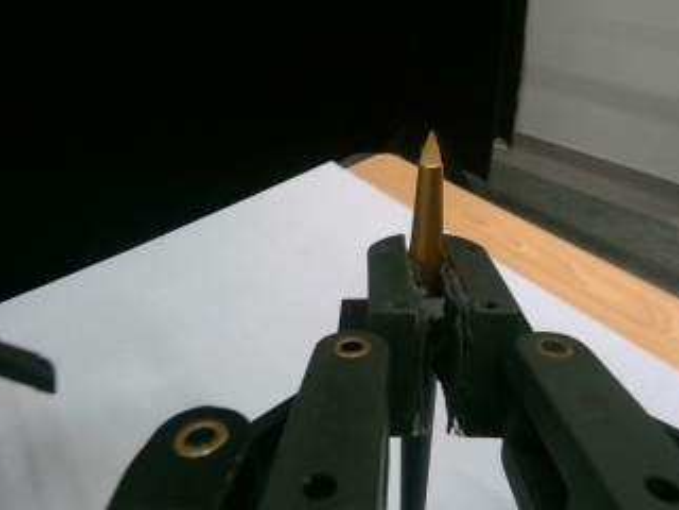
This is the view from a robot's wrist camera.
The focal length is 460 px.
Query: Compute the depth of the spot at [119, 307] in camera coordinates. (in centimetres)
Result: 48.5
Query: Is the spot at [546, 326] at a shallower depth than the spot at [556, 158]?
Result: Yes.
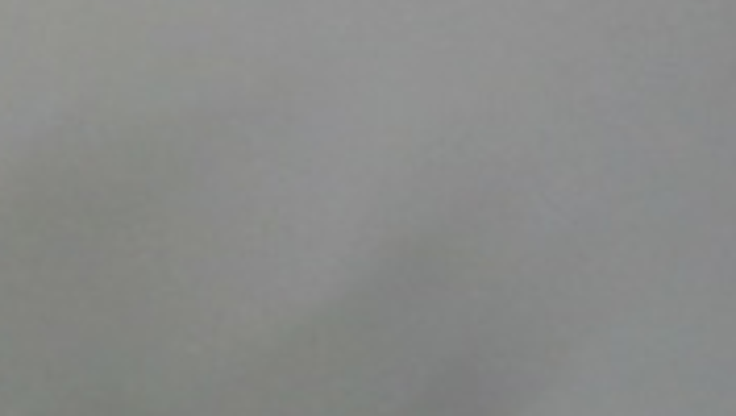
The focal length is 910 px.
Query: Compute the depth of the spot at [239, 60] in camera coordinates. (in centimetres)
Result: 24.3
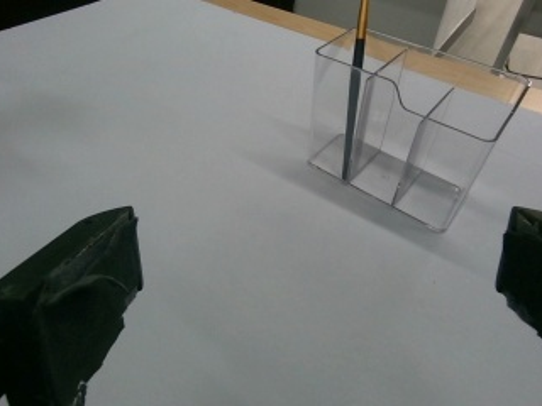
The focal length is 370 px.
Query: Compute the depth of the spot at [324, 347] in camera coordinates. (in centimetres)
Result: 21.5
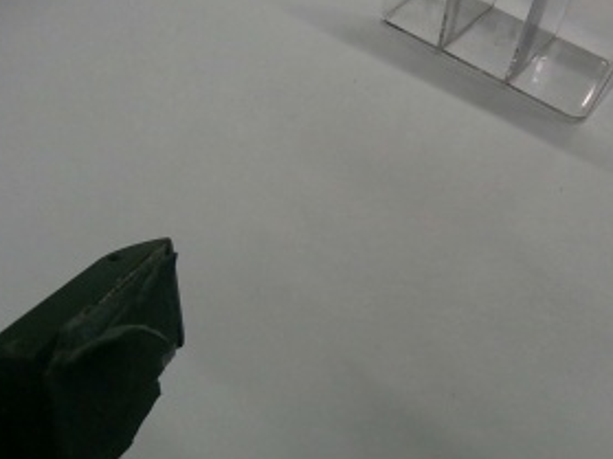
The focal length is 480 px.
Query: Compute the depth of the spot at [563, 36] in camera coordinates. (in centimetres)
Result: 22.2
